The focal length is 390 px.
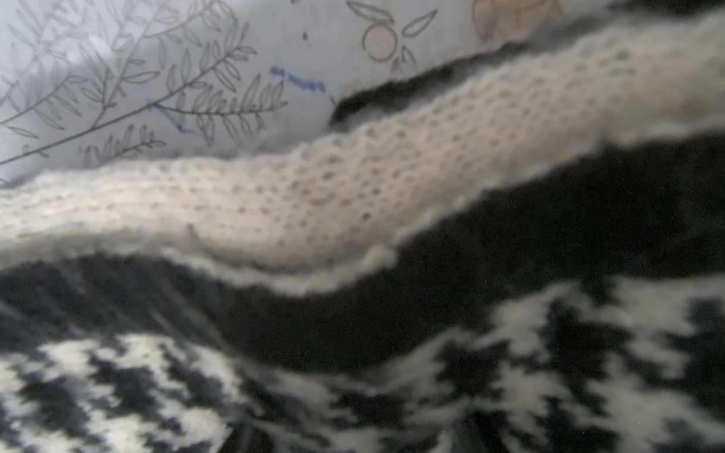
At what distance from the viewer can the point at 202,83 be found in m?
0.098

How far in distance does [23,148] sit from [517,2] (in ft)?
0.453

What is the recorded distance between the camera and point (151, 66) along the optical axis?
0.098 m

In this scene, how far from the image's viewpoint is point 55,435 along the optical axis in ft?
0.314

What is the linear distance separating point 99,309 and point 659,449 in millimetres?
108

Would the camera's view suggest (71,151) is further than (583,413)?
Yes

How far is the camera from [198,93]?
9.9 centimetres

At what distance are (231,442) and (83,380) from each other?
3.7cm

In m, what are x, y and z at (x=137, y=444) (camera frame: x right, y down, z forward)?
(-0.053, 0.048, 0.095)

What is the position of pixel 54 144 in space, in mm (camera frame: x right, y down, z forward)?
(-89, -22, 111)

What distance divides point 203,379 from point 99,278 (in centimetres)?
2.7

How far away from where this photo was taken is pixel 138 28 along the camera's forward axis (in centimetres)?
9.5

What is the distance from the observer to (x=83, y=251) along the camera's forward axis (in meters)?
0.074

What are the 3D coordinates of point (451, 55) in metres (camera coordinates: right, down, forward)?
(0.020, -0.036, 0.086)

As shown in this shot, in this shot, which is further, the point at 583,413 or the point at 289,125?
the point at 289,125

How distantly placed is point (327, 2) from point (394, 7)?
0.015 metres

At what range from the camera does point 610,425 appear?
7.5 cm

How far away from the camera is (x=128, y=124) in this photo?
0.345ft

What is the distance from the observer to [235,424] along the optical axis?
87 millimetres
